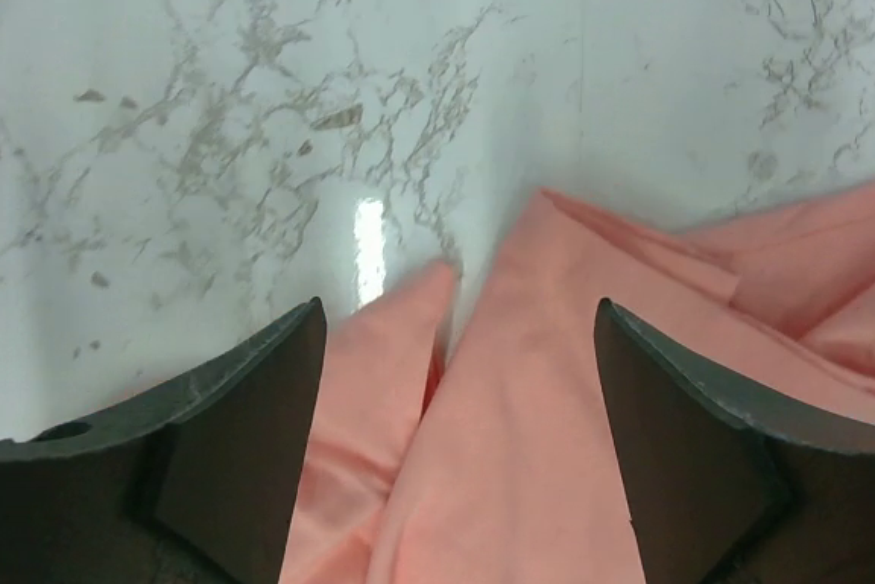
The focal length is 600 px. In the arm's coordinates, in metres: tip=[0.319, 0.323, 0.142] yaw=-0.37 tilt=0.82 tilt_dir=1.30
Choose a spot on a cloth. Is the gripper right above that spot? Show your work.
Cloth: pixel (486, 496)
Where the gripper would land: (490, 267)
Error right in the picture ≈ -0.001 m
Error up in the picture ≈ -0.099 m
Picture right, in the arm's axes = (cos(yaw), sin(yaw)) = (cos(-0.37), sin(-0.37)) = (0.932, -0.362)
Picture up, in the arm's axes = (-sin(yaw), cos(yaw)) = (0.362, 0.932)
Move = error right × picture right + error up × picture up = -0.001 × (0.932, -0.362) + (-0.099) × (0.362, 0.932) = (-0.037, -0.092) m
New position = tip + move = (0.319, 0.323) + (-0.037, -0.092) = (0.282, 0.231) m
Length of the move = √((-0.037)² + (-0.092)²) = 0.099 m
Lined up (within 0.02 m)? 0.099 ≥ 0.02, so no
